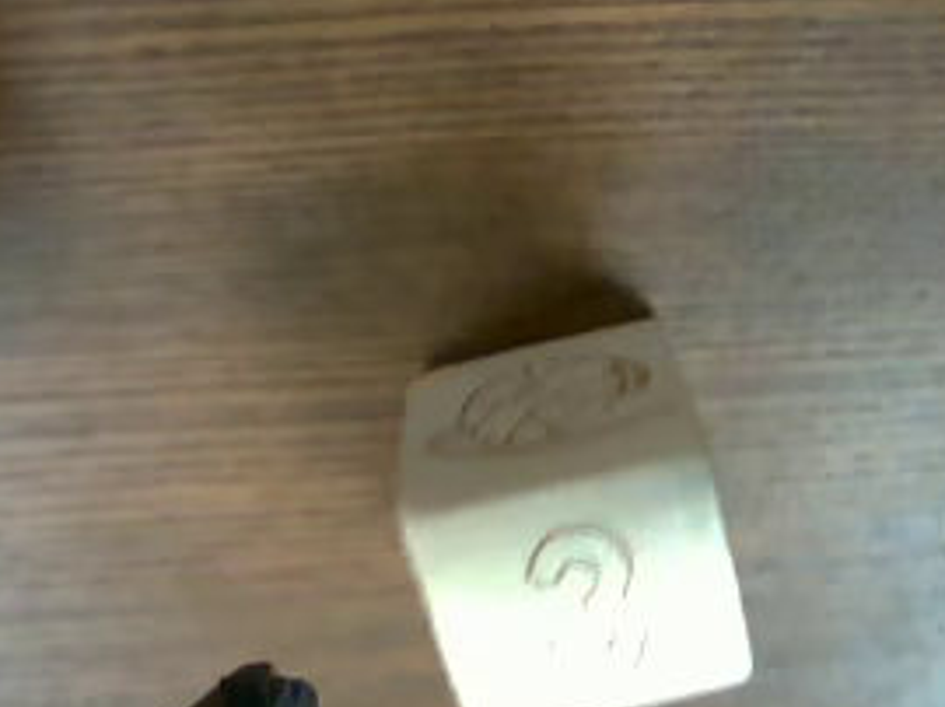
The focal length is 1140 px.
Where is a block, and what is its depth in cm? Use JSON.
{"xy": [558, 495], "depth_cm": 10.5}
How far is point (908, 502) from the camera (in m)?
0.146
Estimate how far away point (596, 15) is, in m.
0.120
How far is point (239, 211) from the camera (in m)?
0.124
